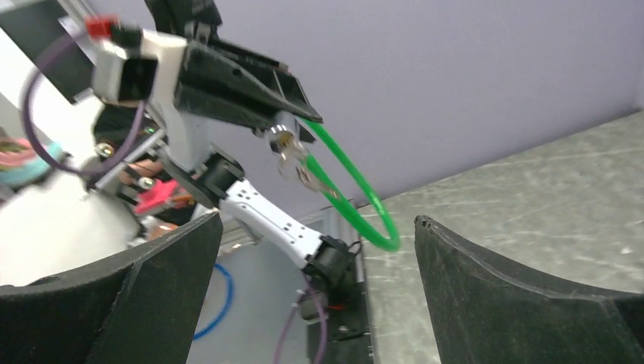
Tell me: pixel column 211, row 58 or pixel column 519, row 258, which is nearer the camera? Format: JSON
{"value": "pixel column 211, row 58"}

Find the depth of pixel column 431, row 232. Use m. Format: JSON
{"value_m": 0.123}

If you measured straight from pixel column 431, row 232 to pixel column 92, row 316 with a ruler, what would you get in m? Format: JSON
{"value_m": 0.104}

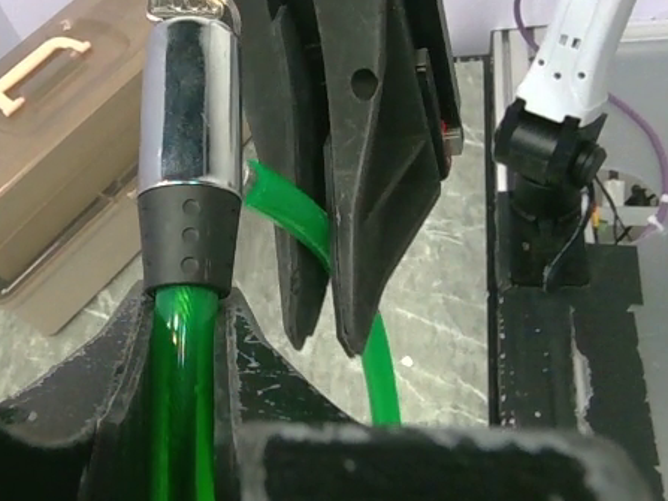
Tell me: pixel column 465, row 489 or pixel column 157, row 199, which is nearer the camera? Format: JSON
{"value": "pixel column 465, row 489"}

Find the depth of pixel column 171, row 189. Use m. Format: JSON
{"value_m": 0.121}

If you measured straight from pixel column 465, row 489 to pixel column 171, row 189 with a ruler, what would you get in m? Format: JSON
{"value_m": 0.097}

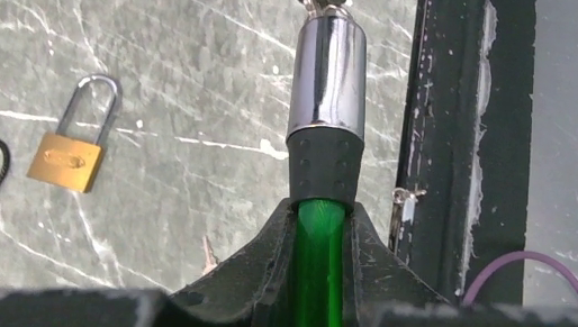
Tell me: pixel column 371, row 26 or pixel column 389, row 259, which is nearer the camera? Format: JSON
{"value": "pixel column 389, row 259"}

Find the depth of pixel column 518, row 72. Use m. Format: JSON
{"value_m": 0.467}

If you measured straight from pixel column 518, row 72 to pixel column 148, row 156 with a ruler, what would you get in m? Format: JSON
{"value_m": 0.377}

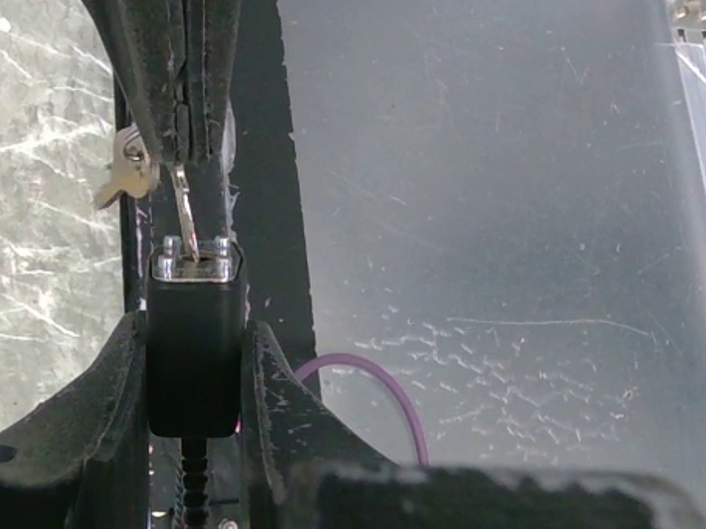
Tell me: pixel column 264, row 106 or pixel column 67, row 278, which is nearer the camera? Format: JSON
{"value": "pixel column 67, row 278"}

Find the depth of pixel column 238, row 149. Use m. Format: JSON
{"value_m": 0.464}

If you measured straight from pixel column 200, row 210 to pixel column 118, row 196 with a ruler, what would you get in m? Format: JSON
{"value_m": 0.330}

